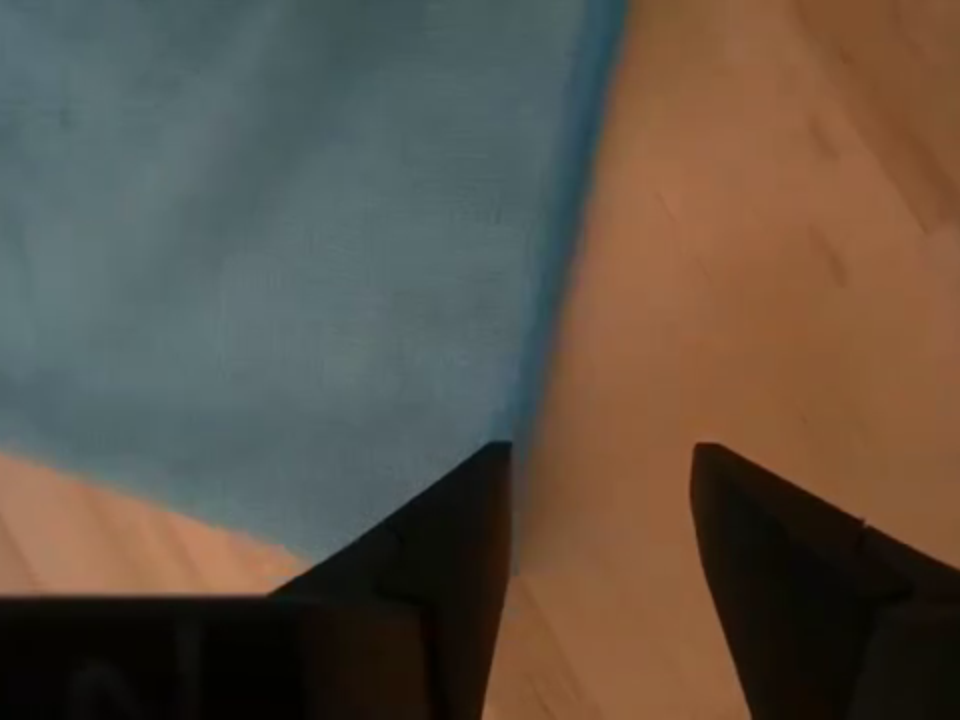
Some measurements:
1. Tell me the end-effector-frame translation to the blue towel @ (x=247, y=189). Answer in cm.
Left 8.6 centimetres; up 4.2 centimetres; forward 6.5 centimetres
